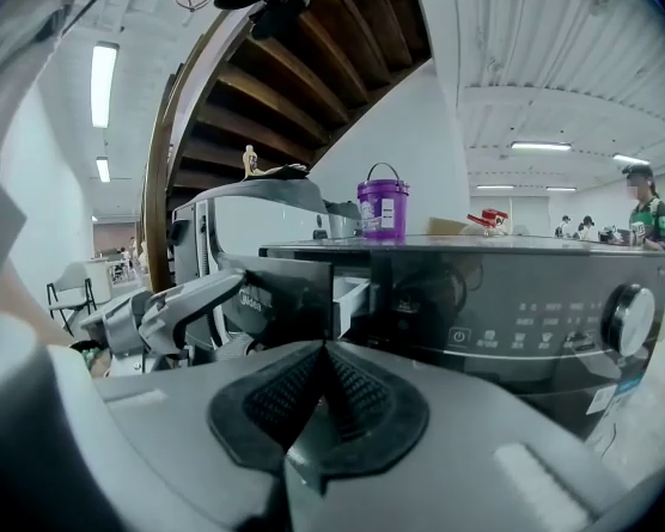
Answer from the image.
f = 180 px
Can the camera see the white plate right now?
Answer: No
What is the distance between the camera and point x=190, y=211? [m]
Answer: Roughly 0.562 m
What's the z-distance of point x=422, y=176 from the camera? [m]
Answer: Roughly 1.347 m
